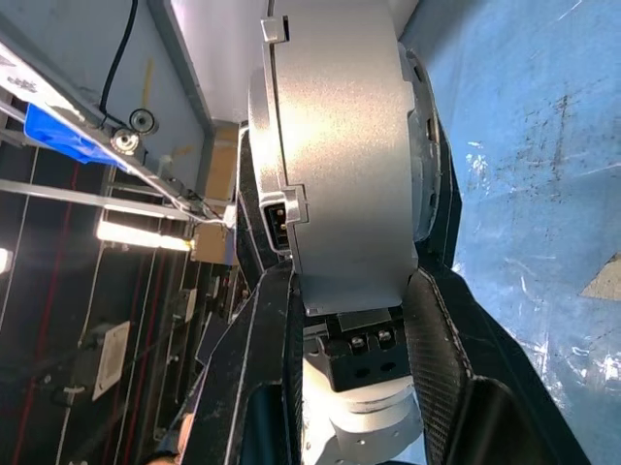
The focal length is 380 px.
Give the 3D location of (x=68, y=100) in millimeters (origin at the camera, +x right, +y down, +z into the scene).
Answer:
(-294, -168, 468)

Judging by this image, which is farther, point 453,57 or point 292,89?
point 453,57

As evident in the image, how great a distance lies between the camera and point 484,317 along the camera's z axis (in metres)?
0.070

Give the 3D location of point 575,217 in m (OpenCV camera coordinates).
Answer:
(0.154, -0.010, 0.217)

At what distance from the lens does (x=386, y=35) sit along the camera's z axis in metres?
0.076

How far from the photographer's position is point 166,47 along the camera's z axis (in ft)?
2.376

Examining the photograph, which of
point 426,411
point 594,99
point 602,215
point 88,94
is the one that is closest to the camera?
point 426,411

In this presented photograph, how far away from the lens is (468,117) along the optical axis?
37.3 cm

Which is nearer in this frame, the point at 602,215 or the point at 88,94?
the point at 602,215

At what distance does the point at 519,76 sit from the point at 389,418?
27.9 centimetres

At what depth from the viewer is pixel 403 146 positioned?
0.243ft

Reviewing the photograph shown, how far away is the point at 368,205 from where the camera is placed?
77 mm

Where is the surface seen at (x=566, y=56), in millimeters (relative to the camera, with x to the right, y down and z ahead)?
(173, -119, 252)

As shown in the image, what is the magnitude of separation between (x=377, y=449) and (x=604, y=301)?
0.436 feet

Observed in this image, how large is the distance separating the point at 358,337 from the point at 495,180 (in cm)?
22.7

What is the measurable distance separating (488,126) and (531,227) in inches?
4.77

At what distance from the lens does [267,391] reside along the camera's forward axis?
60 millimetres

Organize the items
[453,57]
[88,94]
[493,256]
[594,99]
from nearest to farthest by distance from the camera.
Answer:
[594,99] < [493,256] < [453,57] < [88,94]

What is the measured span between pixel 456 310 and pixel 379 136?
0.036m

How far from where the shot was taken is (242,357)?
65 mm

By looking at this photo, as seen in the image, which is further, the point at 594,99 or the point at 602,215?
the point at 594,99

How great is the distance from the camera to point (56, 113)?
0.502m

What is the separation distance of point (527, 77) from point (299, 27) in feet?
0.925
